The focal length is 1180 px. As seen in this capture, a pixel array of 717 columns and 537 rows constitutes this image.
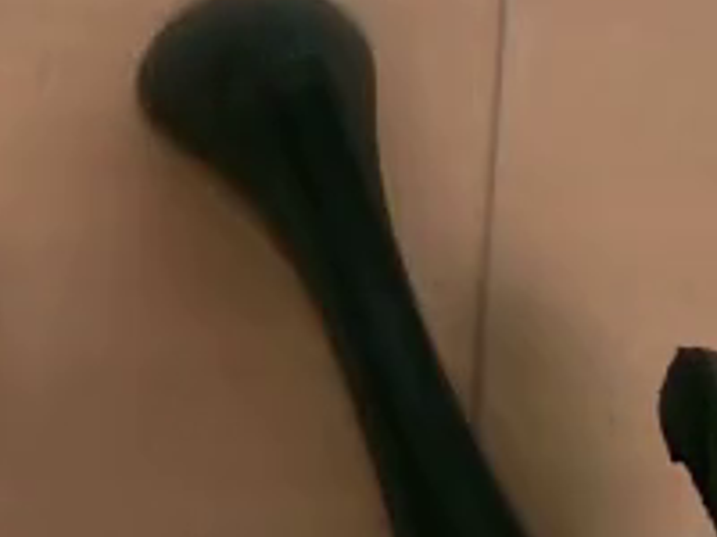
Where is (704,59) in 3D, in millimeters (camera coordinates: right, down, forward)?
(76, -46, 291)

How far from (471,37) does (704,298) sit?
8.4 cm

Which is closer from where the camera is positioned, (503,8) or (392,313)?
(392,313)

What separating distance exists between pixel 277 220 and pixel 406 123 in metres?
0.058

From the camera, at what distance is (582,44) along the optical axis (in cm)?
29.3

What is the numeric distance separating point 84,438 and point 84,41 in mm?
98

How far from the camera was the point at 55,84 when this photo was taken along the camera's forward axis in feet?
0.867

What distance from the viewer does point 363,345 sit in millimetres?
215

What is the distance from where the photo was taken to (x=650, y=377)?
0.798ft

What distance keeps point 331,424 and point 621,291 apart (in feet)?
0.222

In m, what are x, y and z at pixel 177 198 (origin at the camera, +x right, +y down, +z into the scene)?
(-0.040, -0.015, 0.254)

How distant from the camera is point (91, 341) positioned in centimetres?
23.6

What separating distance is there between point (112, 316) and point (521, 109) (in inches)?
4.16

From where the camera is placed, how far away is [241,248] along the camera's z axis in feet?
0.820

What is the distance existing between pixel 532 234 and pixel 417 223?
24mm

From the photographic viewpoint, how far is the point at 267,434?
0.750ft

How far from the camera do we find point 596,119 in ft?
0.919

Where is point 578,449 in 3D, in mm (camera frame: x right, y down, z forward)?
(41, 35, 233)

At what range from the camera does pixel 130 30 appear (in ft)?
0.895
